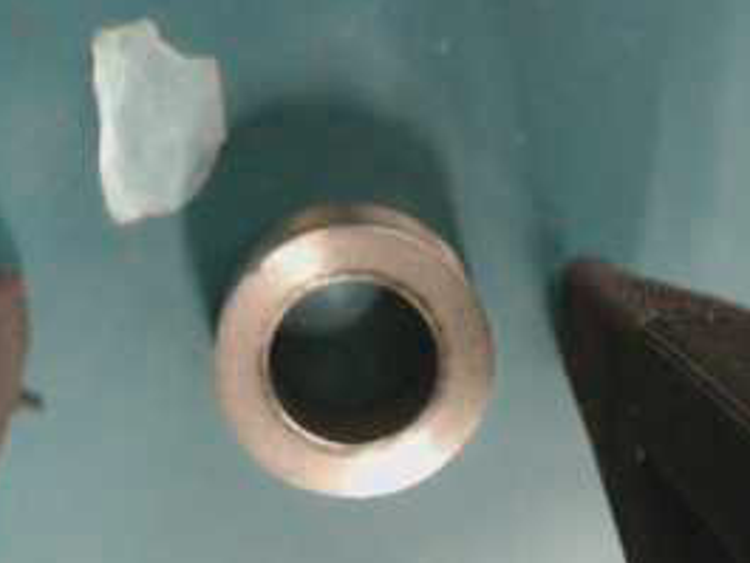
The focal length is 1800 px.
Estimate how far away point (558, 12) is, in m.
0.14
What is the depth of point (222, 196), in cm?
14.6
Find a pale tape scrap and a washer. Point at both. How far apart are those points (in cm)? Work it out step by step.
Pale tape scrap: at (159, 120), depth ≈ 14.4 cm
Washer: at (349, 349), depth ≈ 15.1 cm
Gap in the image plane ≈ 2.4 cm
Depth gap = 15.1 − 14.4 = 0.7 cm
Total distance = √(gap in the image plane² + depth gap²) = √(2.4² + 0.7²) = 2.5 cm
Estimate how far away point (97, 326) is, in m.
0.15
